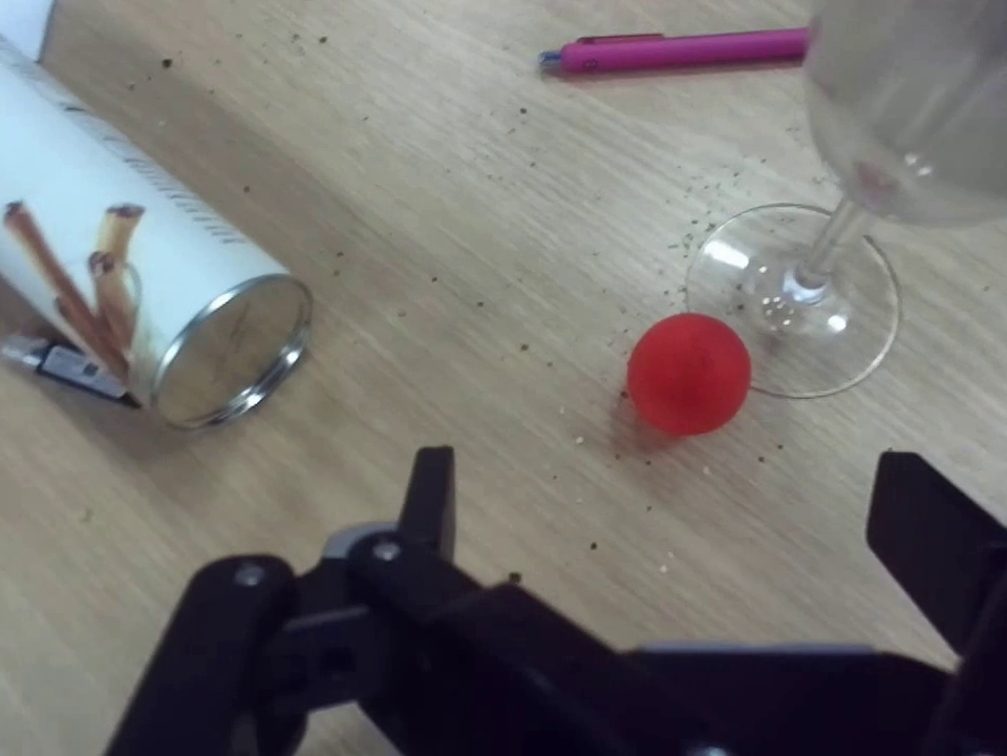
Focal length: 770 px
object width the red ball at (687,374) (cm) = 4.2
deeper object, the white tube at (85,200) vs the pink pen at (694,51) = pink pen
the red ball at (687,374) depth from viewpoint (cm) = 25.8
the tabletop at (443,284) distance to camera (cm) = 31.8
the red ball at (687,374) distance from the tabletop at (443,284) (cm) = 11.4
